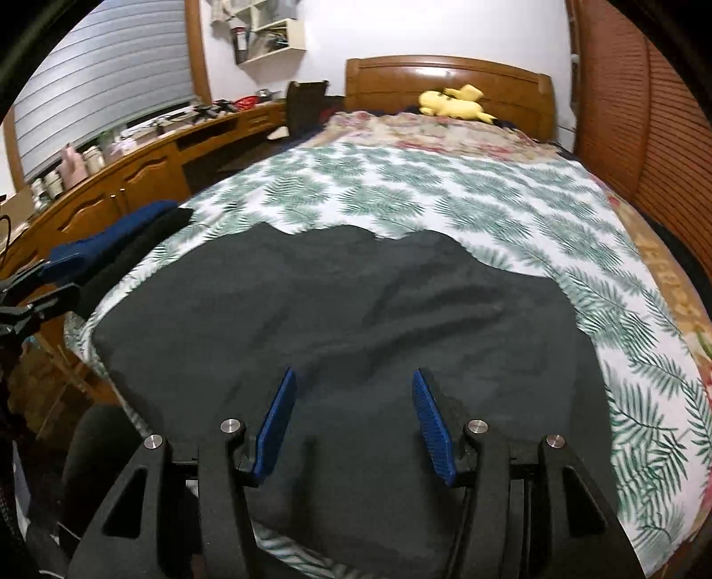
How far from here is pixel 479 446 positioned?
0.066 m

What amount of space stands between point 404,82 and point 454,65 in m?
0.312

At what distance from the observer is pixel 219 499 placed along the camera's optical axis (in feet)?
0.149

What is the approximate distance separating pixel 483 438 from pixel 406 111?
1626 mm

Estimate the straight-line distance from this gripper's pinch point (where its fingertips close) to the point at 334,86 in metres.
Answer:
1.766

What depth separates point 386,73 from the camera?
119.2 cm

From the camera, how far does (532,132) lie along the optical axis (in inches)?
44.43

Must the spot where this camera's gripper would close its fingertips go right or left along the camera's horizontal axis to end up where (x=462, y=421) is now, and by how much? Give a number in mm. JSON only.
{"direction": "right", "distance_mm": 32}

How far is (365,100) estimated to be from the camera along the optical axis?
1.306 meters

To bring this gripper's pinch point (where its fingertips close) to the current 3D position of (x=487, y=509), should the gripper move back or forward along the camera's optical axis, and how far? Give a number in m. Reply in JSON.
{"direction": "back", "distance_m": 0.085}

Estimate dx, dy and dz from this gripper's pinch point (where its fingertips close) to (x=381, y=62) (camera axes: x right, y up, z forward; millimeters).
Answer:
(131, 1373, 1037)

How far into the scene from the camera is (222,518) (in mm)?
40

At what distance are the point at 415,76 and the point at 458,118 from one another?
35.4 centimetres

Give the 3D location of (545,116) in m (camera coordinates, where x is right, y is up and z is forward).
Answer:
(1.053, 1.019, 1.062)

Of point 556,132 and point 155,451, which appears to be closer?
point 155,451

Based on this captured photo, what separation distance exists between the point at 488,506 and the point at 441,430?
0.033m

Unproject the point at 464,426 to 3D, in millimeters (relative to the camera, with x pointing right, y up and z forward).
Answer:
(33, -40, 76)

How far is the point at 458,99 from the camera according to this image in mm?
1147

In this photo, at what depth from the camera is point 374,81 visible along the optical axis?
1.233 metres

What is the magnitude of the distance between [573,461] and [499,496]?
0.096 ft

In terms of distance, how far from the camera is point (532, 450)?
65mm

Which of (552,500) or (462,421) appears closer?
(552,500)

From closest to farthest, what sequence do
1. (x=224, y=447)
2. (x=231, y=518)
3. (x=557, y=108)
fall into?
(x=231, y=518) < (x=224, y=447) < (x=557, y=108)

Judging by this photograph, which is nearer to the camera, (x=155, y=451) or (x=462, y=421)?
(x=155, y=451)

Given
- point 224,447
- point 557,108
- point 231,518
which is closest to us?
point 231,518

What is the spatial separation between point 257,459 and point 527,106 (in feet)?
5.814

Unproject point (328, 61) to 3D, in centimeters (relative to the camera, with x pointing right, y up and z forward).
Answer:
(-17.7, 141.0, 121.9)
